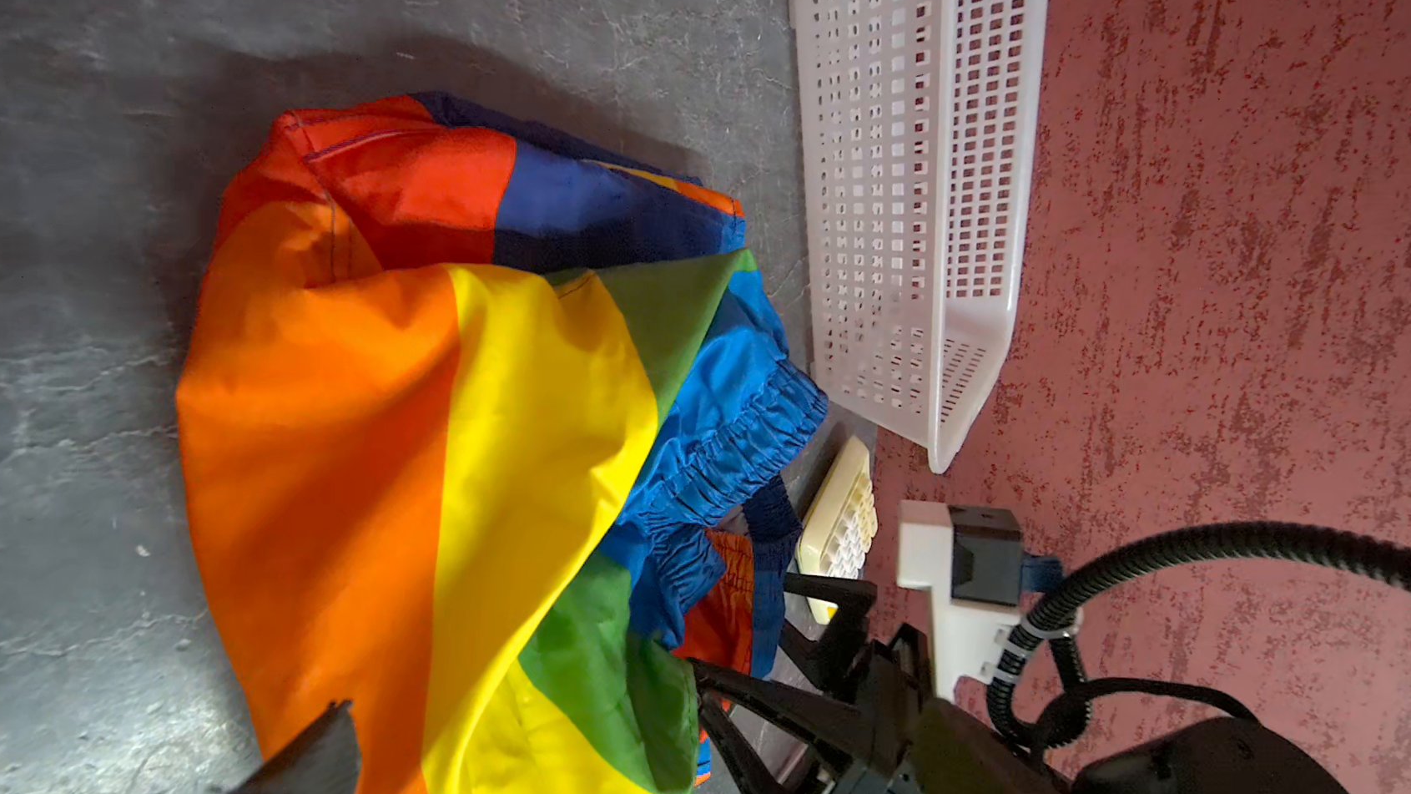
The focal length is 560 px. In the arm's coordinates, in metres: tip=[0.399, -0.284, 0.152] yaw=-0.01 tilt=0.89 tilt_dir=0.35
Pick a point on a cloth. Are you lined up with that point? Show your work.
Cloth: at (468, 435)
Spot straight below the gripper: (401, 587)
Gap right in the picture: about 0.023 m
Gap up in the picture: about 0.033 m
Picture right, in the arm's axes = (cos(yaw), sin(yaw)) = (cos(-0.01), sin(-0.01)) = (1.000, -0.010)
Picture up, in the arm's axes = (-sin(yaw), cos(yaw)) = (0.010, 1.000)
Move = gap right * picture right + gap up * picture up = 0.023 * (1.000, -0.010) + 0.033 * (0.010, 1.000) = (0.023, 0.033) m
Goal = tip + move = (0.399, -0.284) + (0.023, 0.033) = (0.422, -0.251) m
Distance to move = sqrt(0.023^2 + 0.033^2) = 0.040 m
Lined up (within 0.02 m)? 0.040 >= 0.02, so no
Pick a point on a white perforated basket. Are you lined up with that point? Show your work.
White perforated basket: at (919, 4)
Spot straight below the gripper: (401, 587)
Gap right in the picture: about 0.274 m
Gap up in the picture: about 0.207 m
Picture right, in the arm's axes = (cos(yaw), sin(yaw)) = (cos(-0.01), sin(-0.01)) = (1.000, -0.010)
Picture up, in the arm's axes = (-sin(yaw), cos(yaw)) = (0.010, 1.000)
Move = gap right * picture right + gap up * picture up = 0.274 * (1.000, -0.010) + 0.207 * (0.010, 1.000) = (0.276, 0.204) m
Goal = tip + move = (0.399, -0.284) + (0.276, 0.204) = (0.675, -0.080) m
Distance to move = sqrt(0.276^2 + 0.204^2) = 0.343 m
Lined up (within 0.02 m)? 0.343 >= 0.02, so no
